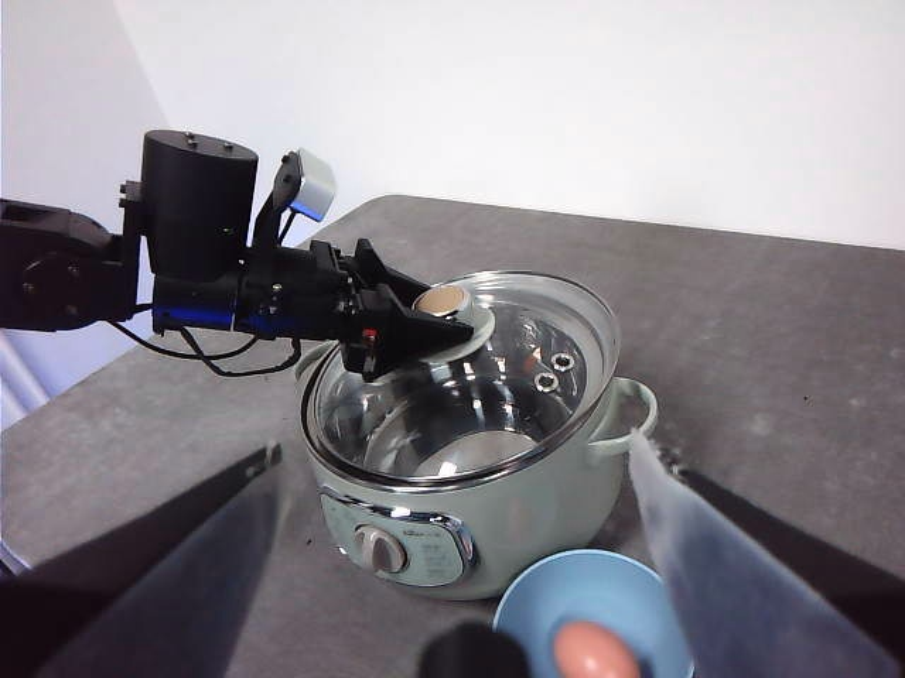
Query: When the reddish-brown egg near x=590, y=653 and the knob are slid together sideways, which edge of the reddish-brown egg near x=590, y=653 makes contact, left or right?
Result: left
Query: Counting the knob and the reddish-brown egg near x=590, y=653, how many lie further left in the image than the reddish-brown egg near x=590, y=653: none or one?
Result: one
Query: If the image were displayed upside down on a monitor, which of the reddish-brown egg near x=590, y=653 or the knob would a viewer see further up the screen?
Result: the reddish-brown egg
